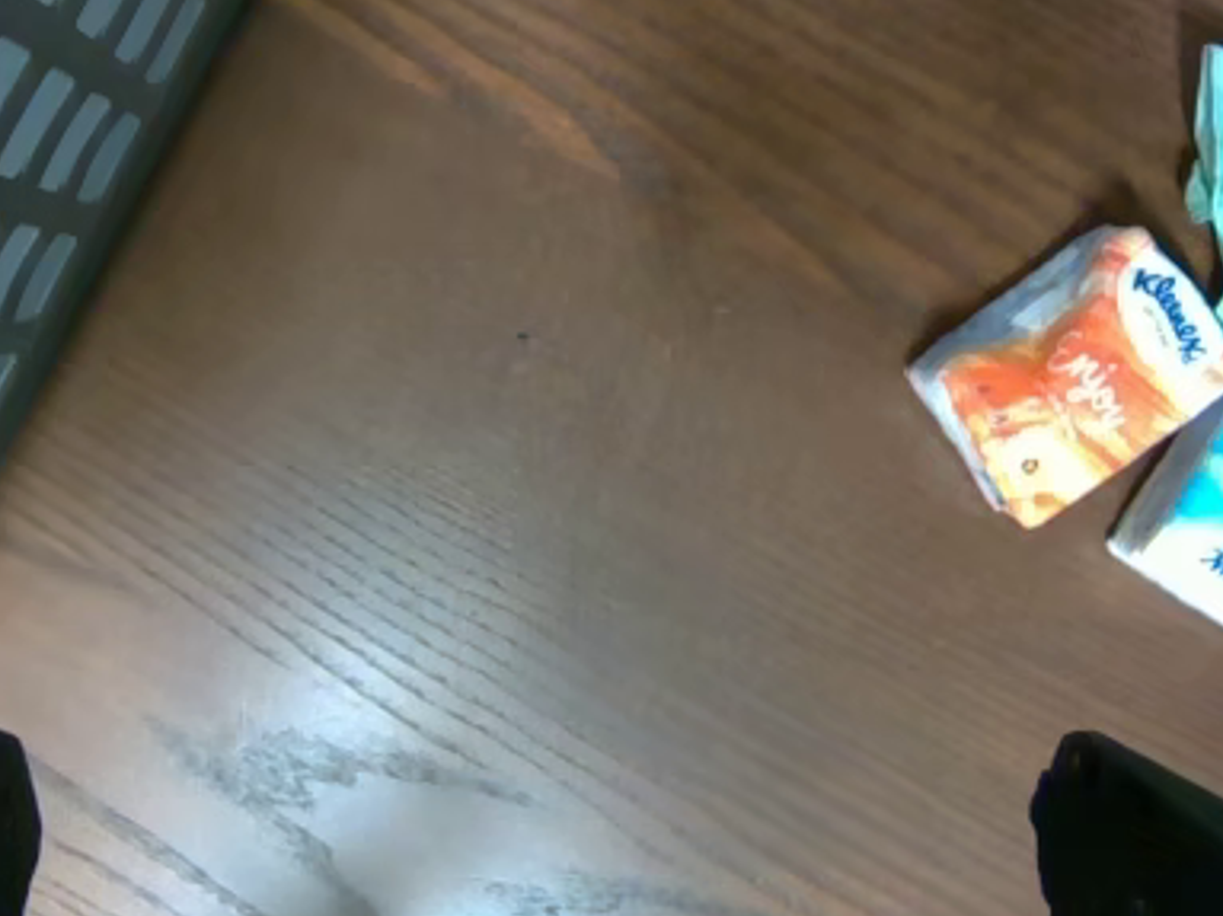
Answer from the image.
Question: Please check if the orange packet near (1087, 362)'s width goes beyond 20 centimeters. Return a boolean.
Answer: false

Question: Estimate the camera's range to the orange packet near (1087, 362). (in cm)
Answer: 27.2 centimeters, roughly.

